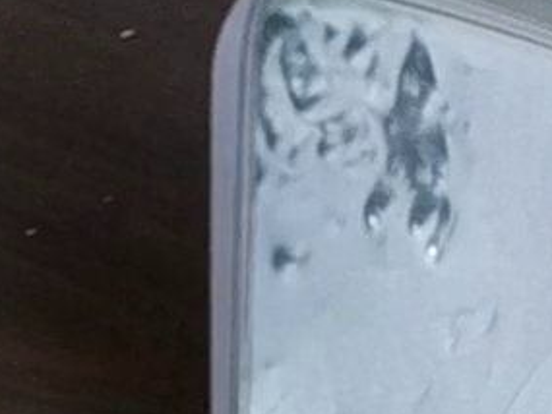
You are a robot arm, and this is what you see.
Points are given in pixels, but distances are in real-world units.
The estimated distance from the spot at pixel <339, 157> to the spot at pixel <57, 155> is 12.7 centimeters.
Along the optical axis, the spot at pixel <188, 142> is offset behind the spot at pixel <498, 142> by 9.5 centimeters.
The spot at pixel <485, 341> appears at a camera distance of 11.4 centimeters.
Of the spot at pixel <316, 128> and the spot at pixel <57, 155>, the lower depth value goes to the spot at pixel <316, 128>.
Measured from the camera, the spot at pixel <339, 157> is 9.7 centimeters away.
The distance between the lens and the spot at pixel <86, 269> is 19.3 centimeters.
